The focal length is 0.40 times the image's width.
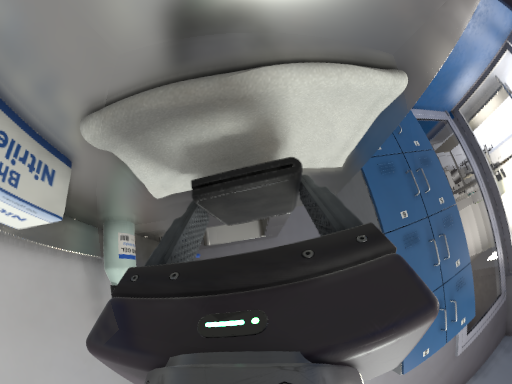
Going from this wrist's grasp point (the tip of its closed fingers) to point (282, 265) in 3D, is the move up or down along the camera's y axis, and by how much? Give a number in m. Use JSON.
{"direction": "down", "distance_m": 0.018}

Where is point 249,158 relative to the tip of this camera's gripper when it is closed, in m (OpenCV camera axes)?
(-0.003, -0.042, 0.029)

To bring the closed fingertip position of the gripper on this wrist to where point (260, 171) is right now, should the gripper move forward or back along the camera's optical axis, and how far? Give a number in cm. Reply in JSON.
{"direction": "back", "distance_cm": 3.6}

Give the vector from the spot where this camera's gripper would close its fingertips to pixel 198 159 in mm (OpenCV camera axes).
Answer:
(-54, -39, 12)

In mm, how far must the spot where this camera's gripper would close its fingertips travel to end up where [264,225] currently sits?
660

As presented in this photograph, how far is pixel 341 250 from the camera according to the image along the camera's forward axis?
0.063 metres

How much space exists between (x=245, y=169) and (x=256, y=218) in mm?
100

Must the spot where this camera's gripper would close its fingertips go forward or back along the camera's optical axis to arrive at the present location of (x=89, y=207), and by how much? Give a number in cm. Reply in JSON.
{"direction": "forward", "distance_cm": 7.6}

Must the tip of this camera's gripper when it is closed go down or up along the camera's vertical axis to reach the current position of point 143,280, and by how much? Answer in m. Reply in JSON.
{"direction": "down", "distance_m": 0.030}

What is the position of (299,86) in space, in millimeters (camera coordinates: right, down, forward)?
(29, -71, 122)

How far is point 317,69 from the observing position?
114 millimetres

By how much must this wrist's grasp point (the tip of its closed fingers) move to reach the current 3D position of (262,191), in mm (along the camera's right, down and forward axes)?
(9, -7, -25)

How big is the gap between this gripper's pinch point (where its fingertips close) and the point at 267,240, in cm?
95.5

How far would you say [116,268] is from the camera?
30.3 centimetres

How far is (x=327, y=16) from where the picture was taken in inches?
3.36

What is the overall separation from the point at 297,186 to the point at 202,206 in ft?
0.266

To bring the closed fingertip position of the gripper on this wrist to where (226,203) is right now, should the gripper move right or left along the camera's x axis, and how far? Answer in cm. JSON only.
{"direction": "left", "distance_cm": 2.1}

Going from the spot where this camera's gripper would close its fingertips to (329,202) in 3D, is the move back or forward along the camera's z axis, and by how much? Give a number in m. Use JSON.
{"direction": "back", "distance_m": 0.068}

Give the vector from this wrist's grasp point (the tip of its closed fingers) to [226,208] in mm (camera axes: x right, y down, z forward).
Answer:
(-23, 9, -3)
